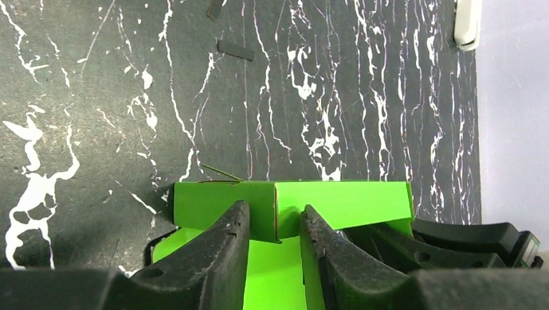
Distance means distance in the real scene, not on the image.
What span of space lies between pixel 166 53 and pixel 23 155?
88mm

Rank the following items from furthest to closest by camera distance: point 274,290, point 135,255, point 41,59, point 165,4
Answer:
point 274,290
point 165,4
point 135,255
point 41,59

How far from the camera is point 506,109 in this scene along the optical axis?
65.2 cm

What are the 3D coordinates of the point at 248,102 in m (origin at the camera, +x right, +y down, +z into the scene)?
(-0.018, -0.036, 0.237)

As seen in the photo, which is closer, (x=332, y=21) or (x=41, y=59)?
(x=41, y=59)

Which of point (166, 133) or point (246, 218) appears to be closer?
point (246, 218)

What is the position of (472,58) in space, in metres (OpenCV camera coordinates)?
(0.370, -0.181, 0.641)

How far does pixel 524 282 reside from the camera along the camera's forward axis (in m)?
0.032

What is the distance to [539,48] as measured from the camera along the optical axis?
0.618m

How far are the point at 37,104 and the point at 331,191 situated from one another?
0.449 feet

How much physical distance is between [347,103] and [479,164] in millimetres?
471

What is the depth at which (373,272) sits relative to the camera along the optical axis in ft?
0.242

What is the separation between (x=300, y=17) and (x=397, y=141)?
7.67 inches

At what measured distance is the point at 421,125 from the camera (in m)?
0.453

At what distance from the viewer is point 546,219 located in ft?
1.989

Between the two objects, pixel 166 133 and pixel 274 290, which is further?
pixel 274 290

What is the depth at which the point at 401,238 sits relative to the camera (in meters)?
0.228

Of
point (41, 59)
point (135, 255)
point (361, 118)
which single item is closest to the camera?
point (41, 59)

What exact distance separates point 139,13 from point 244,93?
7.9cm

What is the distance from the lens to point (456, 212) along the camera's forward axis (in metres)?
0.546

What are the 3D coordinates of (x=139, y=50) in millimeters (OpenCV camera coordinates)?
(-71, -55, 183)

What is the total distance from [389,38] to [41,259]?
385 millimetres

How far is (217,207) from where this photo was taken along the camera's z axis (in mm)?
165
